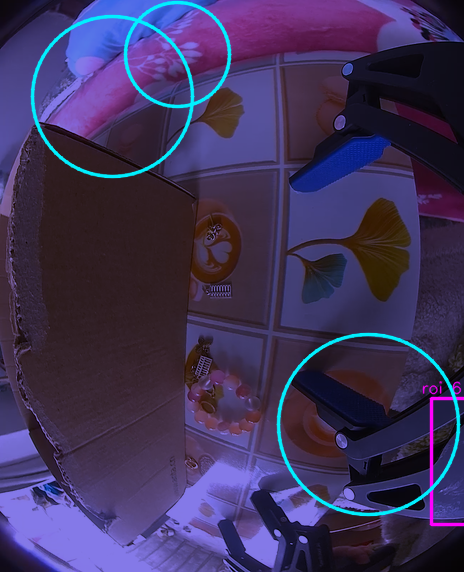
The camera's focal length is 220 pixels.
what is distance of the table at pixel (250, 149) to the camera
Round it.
0.13 m
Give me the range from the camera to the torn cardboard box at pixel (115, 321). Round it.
0.09 m
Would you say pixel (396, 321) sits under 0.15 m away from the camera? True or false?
true
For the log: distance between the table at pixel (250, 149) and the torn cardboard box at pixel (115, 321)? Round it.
0.13 m
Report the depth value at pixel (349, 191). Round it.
0.10 m
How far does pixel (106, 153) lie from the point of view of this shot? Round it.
0.07 m
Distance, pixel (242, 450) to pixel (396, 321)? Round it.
0.14 m
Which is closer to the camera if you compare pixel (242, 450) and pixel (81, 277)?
pixel (81, 277)
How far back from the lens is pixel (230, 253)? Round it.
0.13 m
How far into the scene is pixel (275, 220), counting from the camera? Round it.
0.12 m
